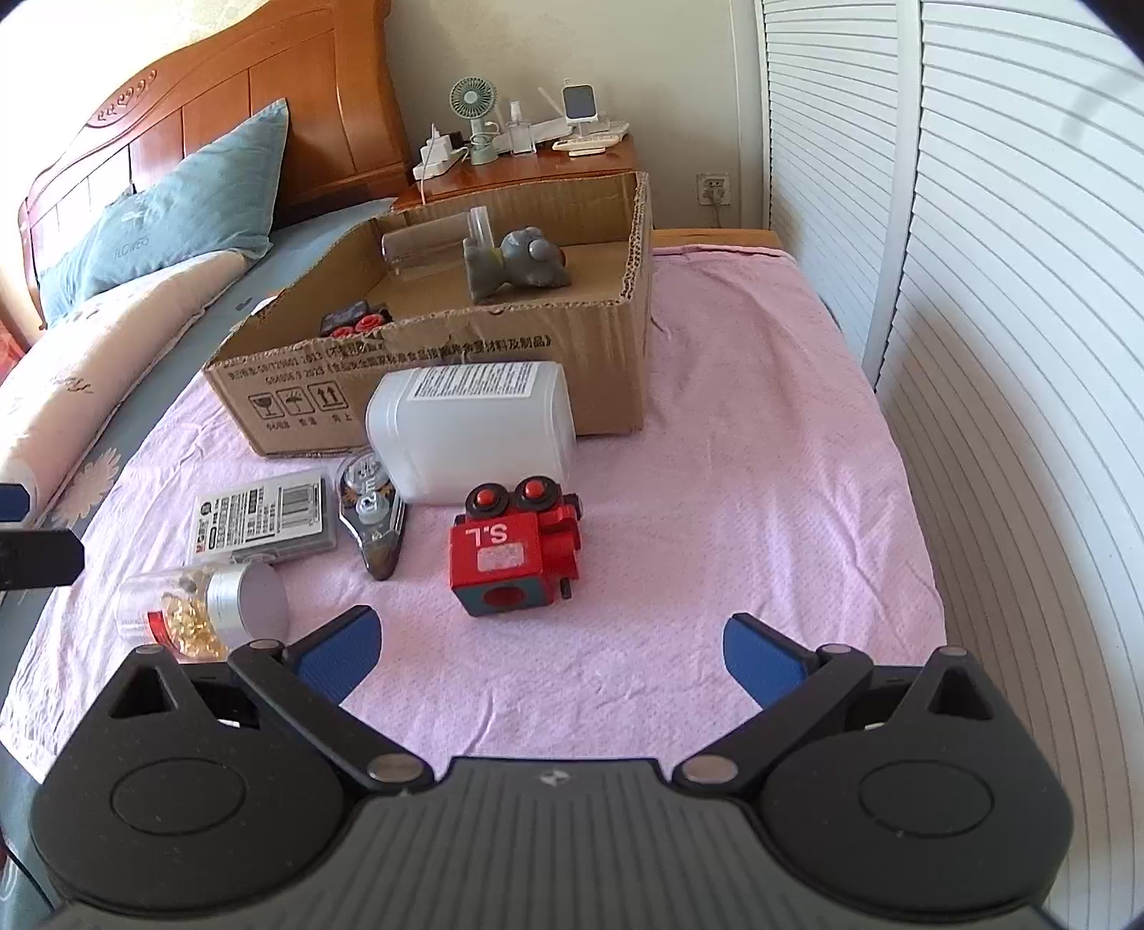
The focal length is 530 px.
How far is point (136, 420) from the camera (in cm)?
59.1
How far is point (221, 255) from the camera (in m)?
0.837
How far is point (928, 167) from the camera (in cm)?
36.0
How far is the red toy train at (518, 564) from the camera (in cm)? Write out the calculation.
Real span ≈ 4.9 cm
Edges: (507, 491), (525, 608)
Apparent span = √((525 - 507)² + (608 - 491)²) = 118 px
Depth = focal length · real span / apparent span = 530 · 4.9 / 118 = 22.0 cm
